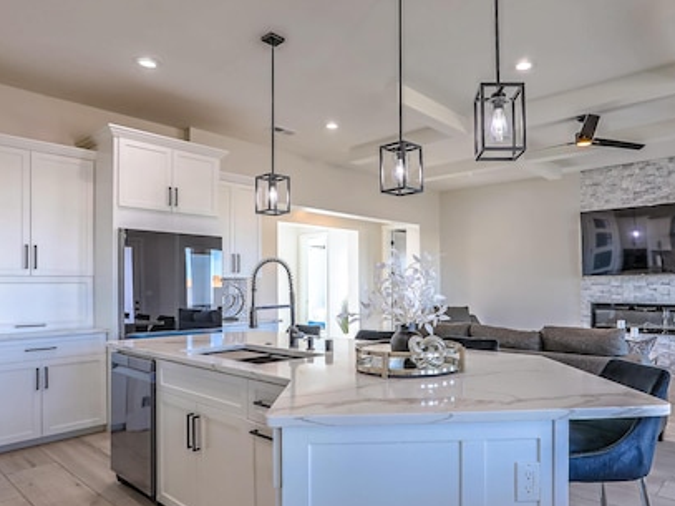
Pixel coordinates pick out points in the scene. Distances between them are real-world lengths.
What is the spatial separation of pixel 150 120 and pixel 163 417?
11.6 ft

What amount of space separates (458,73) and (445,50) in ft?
1.39

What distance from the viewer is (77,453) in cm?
375

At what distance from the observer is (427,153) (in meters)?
6.13

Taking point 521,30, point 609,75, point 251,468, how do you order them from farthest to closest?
1. point 609,75
2. point 521,30
3. point 251,468

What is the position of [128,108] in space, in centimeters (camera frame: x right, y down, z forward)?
(-193, -135, 494)

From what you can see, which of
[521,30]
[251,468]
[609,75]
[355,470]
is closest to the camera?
[355,470]

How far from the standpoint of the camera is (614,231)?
643 centimetres

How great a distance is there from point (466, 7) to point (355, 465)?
9.21ft

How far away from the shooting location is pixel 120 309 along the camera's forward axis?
13.7 feet

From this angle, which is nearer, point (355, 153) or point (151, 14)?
point (151, 14)

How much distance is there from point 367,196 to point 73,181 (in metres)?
3.80

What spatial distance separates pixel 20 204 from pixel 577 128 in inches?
207

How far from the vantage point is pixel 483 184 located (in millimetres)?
8039

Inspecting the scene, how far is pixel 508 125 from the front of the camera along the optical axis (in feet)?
6.64

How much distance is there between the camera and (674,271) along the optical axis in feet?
19.2

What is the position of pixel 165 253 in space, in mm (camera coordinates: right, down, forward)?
(-1472, 14, 4434)

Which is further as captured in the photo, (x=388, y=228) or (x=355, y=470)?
(x=388, y=228)

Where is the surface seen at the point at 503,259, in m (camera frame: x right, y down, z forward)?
(2.79, 0.11, 7.79)

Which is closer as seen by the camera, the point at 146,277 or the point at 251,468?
the point at 251,468

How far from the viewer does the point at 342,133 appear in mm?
5527

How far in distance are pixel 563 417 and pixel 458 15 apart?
2711mm

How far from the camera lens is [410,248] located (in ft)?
28.0
